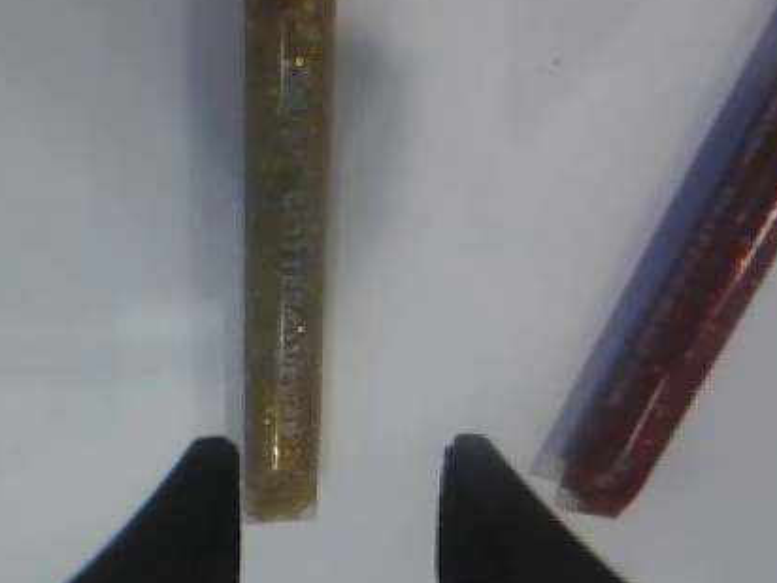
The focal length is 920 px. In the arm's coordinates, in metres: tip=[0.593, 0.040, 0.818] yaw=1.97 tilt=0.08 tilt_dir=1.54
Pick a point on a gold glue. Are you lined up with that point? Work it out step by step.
Gold glue: at (287, 268)
Going straight down, the gripper lands at: (319, 342)
Offset right in the image ≈ -0.006 m
Offset up in the image ≈ 0.014 m
Image right, in the arm's axes = (cos(yaw), sin(yaw)) = (cos(1.97), sin(1.97)) = (-0.389, 0.921)
Image up, in the arm's axes = (-sin(yaw), cos(yaw)) = (-0.921, -0.389)
Move = offset right × image right + offset up × image up = -0.006 × (-0.389, 0.921) + 0.014 × (-0.921, -0.389) = (-0.011, -0.011) m
New position = tip + move = (0.593, 0.040) + (-0.011, -0.011) = (0.582, 0.029) m
Distance to move = √((-0.011)² + (-0.011)²) = 0.016 m
Lined up (within 0.02 m)? 0.016 < 0.02, so yes
